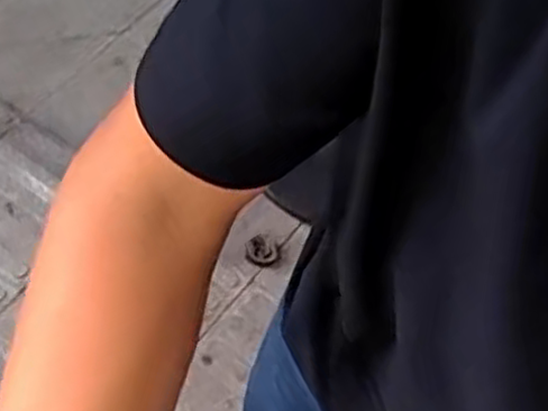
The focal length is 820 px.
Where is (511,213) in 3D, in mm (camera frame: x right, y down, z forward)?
(73, 3, 260)

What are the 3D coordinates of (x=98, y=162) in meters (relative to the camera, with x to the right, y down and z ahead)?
(-0.076, -0.019, 0.350)

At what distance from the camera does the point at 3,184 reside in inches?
61.25

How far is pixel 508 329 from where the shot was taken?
0.937 feet

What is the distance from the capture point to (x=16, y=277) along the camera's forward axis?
1.392 meters

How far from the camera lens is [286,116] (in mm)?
293

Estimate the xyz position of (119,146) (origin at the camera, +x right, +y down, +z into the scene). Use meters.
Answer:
(-0.066, -0.025, 0.343)

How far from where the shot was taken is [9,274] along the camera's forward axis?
139.9 cm

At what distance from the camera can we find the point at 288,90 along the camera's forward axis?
28.7cm

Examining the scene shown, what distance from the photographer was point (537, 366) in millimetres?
288

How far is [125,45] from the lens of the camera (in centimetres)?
179.0

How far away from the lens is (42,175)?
1.541m

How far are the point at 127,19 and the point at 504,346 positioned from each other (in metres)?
1.643
